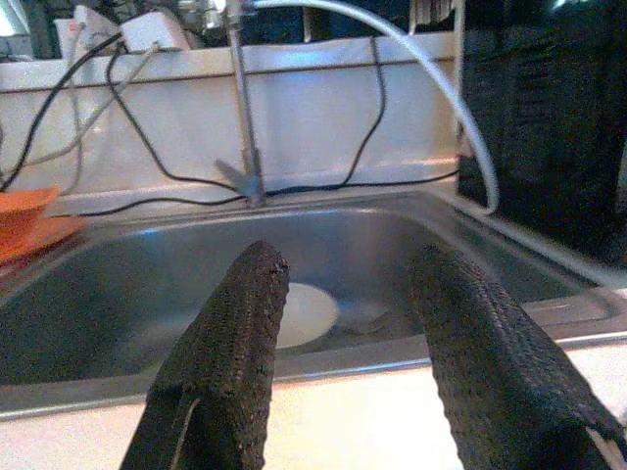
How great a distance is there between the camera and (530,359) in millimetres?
60

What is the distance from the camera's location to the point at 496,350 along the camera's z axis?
0.063 metres

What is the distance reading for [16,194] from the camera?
21.84 inches

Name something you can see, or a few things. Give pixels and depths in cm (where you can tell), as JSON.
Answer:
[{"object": "tap", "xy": [241, 99], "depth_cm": 56.3}, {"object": "dish", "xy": [306, 314], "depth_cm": 56.5}, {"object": "white hose", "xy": [431, 66]}]

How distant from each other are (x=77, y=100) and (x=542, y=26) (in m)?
0.599

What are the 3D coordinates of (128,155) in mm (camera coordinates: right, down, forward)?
(-298, -127, 623)

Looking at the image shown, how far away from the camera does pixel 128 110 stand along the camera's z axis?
0.592m

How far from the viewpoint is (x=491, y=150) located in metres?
0.480

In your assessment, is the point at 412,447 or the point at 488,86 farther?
the point at 488,86

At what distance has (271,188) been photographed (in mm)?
664

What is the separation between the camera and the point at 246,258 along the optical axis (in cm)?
9.3

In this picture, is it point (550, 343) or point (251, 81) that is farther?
point (251, 81)

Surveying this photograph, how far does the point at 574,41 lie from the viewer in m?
0.335

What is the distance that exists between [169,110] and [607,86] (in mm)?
547

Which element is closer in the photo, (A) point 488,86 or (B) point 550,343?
(B) point 550,343

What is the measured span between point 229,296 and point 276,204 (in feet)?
1.821

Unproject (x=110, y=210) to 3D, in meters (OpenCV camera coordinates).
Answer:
(-0.335, -0.041, 0.638)

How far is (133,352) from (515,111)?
0.572 m
